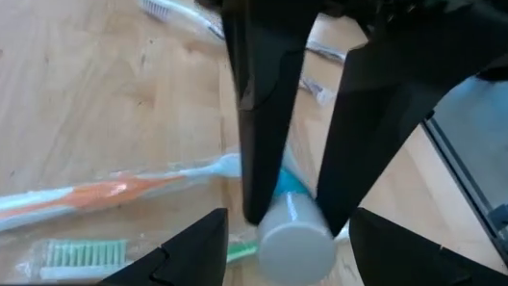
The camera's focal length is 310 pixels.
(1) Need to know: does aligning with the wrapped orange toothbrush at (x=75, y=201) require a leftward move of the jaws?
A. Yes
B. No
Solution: A
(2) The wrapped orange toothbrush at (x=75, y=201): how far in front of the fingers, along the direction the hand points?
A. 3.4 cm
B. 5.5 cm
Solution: A
